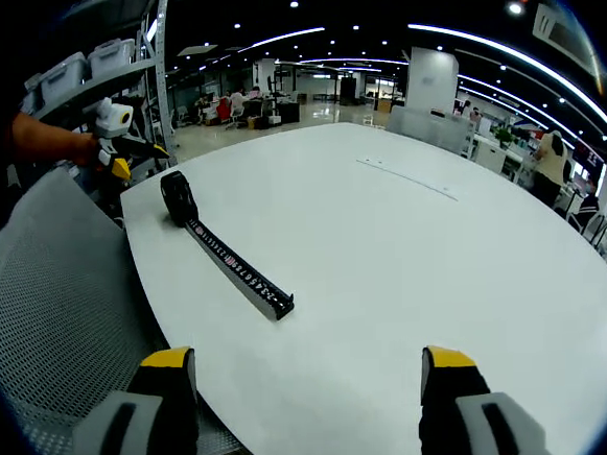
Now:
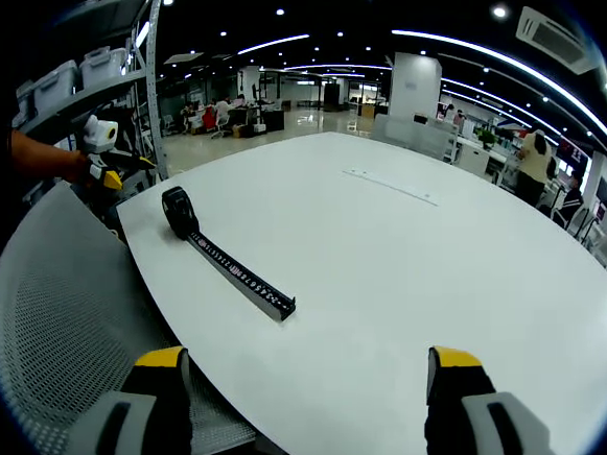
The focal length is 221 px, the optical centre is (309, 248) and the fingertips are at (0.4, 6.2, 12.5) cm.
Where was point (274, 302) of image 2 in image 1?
[269, 298]
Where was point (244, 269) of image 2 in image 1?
[240, 260]
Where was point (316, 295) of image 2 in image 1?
[318, 292]
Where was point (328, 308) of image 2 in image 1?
[331, 307]
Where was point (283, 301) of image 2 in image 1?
[280, 297]
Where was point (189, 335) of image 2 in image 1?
[176, 332]
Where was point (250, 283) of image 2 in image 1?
[245, 275]
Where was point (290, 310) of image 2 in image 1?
[287, 309]
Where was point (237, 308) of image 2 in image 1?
[231, 303]
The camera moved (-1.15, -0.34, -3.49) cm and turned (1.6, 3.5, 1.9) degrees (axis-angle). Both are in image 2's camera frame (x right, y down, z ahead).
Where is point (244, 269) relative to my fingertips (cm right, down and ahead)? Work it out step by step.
Match in image 1: (240, 260)
Lens distortion: small
Corrected for the turn = (240, 260) rotated by (-1.6, -3.5, -1.9) degrees = (225, 269)
Disparity in x = 225 - 244 = -19 px
Pixels from centre = 225 - 309 = -84 px
Depth = (focal length * move right - pixels from centre * move ahead) / disparity = (221 * (-1.15) - (-84) * (-3.49)) / (-19) = (-254.15 - 293.16) / (-19) = -547.31 / (-19) = 28.8 cm
Right of the camera ~ -8.7 cm
Down from the camera ~ 2.9 cm
From the fingertips = (right, down, depth) - fingertips = (-8.7, 2.9, 28.8) - (0.4, 6.2, 12.5) = (-9.1, -3.3, 16.3) cm
Would the fingertips close on that exact spot? no
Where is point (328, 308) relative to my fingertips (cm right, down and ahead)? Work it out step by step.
Match in image 1: (331, 307)
Lens distortion: small
Corrected for the turn = (331, 307) rotated by (-1.6, -3.5, -1.9) degrees = (320, 313)
Disparity in x = 320 - 328 = -8 px, too small to triangulate
Depth ~ 26.7 cm
Right of the camera ~ 2.3 cm
Down from the camera ~ 7.5 cm
From the fingertips = (right, down, depth) - fingertips = (2.3, 7.5, 26.7) - (0.4, 6.2, 12.5) = (1.9, 1.3, 14.2) cm
Would the fingertips close on that exact spot? no
